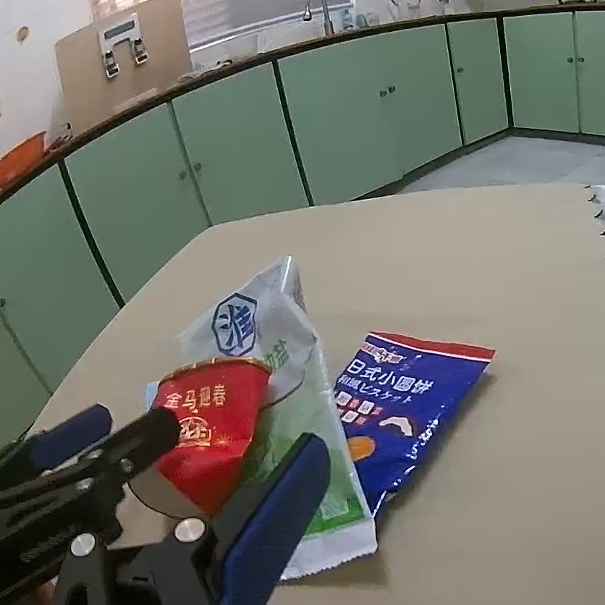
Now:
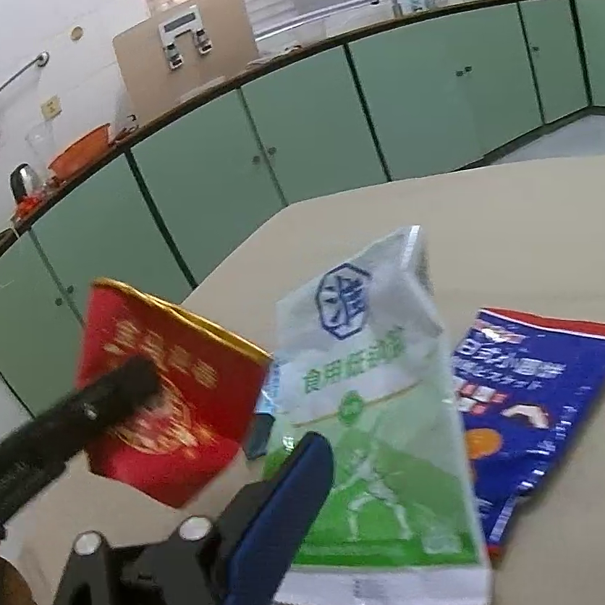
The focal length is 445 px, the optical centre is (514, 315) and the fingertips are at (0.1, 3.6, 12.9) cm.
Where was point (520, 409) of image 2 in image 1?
[393, 420]
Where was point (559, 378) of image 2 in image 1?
[428, 393]
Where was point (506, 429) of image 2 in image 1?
[380, 437]
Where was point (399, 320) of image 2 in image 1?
[281, 336]
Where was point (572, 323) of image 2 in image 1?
[445, 345]
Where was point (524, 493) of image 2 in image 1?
[394, 490]
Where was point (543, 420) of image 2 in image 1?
[411, 429]
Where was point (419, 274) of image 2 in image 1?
[295, 296]
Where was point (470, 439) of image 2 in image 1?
[351, 445]
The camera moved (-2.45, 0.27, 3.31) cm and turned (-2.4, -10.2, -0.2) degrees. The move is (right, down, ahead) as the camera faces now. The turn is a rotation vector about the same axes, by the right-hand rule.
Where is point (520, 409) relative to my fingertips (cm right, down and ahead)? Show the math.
In image 1: (393, 420)
Lens distortion: too large to triangulate
Estimated depth ~ 19.2 cm
Right of the camera = (x - centre x) * depth / focal length = (520 - 514) * 19.2 / 445 = 0.3 cm
Down from the camera = (y - centre y) * depth / focal length = (409 - 315) * 19.2 / 445 = 4.1 cm
Offset = (right, down, depth) - fingertips = (0.3, 4.1, 19.2) - (0.1, 3.6, 12.9) = (0.2, 0.5, 6.3) cm
Between the fingers? no
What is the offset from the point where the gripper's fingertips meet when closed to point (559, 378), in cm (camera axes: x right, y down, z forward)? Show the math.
In image 1: (428, 393)
Lens distortion: small
Corrected for the turn = (428, 393) rotated by (2.4, 10.2, 0.2) degrees = (508, 372)
Disparity in x = 508 - 559 = -51 px
Pixels from centre = 508 - 514 = -6 px
Depth = (focal length * move right - pixels from centre * move ahead) / disparity = (445 * (-2.45) - (-6) * 3.31) / (-51) = (-1090.25 - (-19.86)) / (-51) = -1070.39 / (-51) = 21.0 cm
Right of the camera = (x - centre x) * depth / focal length = (559 - 514) * 21.0 / 445 = 2.1 cm
Down from the camera = (y - centre y) * depth / focal length = (378 - 315) * 21.0 / 445 = 3.0 cm
Offset = (right, down, depth) - fingertips = (2.1, 3.0, 21.0) - (0.1, 3.6, 12.9) = (2.0, -0.6, 8.1) cm
Between the fingers? no
